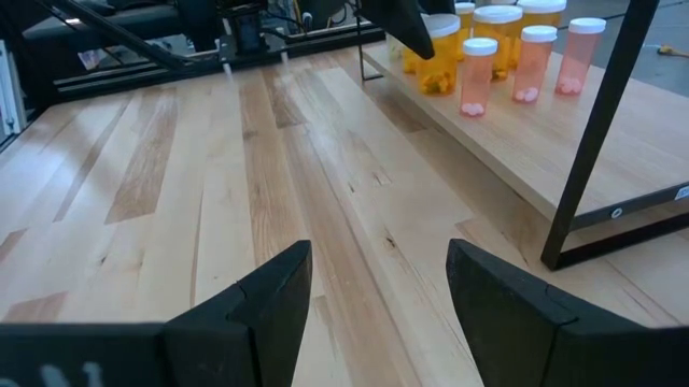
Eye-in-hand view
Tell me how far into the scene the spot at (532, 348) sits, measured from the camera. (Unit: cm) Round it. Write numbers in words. six centimetres
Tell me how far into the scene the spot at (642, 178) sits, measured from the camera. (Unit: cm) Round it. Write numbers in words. twenty-two centimetres
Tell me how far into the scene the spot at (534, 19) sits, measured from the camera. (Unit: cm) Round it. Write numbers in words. thirty-four centimetres
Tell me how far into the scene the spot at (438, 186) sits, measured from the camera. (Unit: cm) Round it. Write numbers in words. thirty-one centimetres
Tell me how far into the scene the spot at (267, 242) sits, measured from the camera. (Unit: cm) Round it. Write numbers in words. twenty-eight centimetres
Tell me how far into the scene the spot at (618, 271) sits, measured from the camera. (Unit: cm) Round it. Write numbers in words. twenty-two centimetres
